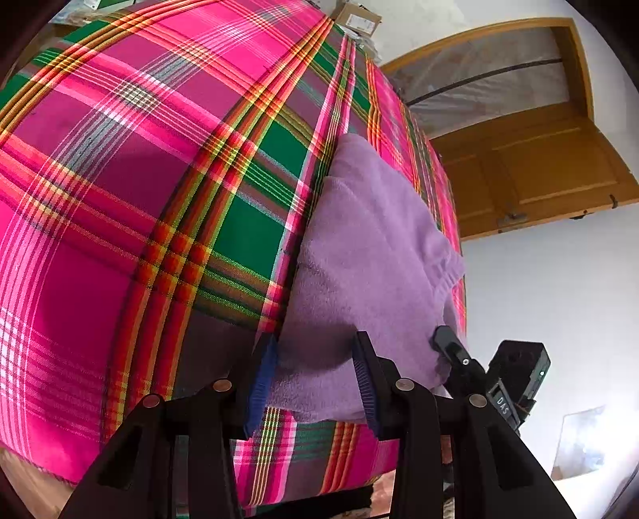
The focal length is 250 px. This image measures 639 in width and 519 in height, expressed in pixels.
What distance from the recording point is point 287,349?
0.122 m

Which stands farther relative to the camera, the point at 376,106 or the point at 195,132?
the point at 376,106

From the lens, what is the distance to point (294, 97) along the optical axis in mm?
176

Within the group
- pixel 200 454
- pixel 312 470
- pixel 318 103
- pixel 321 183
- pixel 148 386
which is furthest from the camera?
pixel 318 103

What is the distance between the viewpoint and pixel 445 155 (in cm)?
148.8

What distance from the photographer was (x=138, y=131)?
0.084 m

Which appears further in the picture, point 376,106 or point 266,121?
point 376,106

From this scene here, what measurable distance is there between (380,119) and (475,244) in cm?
138.4

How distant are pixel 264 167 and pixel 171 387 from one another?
133 millimetres

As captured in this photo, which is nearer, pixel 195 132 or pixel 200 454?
pixel 200 454

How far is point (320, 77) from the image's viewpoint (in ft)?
0.719

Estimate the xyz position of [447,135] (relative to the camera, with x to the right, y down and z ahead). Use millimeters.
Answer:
(1032, -1118, 1549)

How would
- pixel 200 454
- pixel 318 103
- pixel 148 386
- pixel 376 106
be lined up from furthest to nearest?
pixel 376 106 → pixel 318 103 → pixel 148 386 → pixel 200 454

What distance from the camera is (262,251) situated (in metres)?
0.133

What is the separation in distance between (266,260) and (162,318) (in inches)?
2.54

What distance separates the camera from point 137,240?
0.277 feet

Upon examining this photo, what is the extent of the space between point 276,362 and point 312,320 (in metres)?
0.028

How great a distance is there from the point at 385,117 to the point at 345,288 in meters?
0.343

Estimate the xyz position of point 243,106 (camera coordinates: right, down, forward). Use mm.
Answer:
(-52, -115, 135)

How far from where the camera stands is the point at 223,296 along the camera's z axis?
0.112 meters

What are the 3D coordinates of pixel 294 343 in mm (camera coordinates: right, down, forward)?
(-12, 35, 122)

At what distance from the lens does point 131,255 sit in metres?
0.082

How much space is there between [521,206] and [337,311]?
1.401m
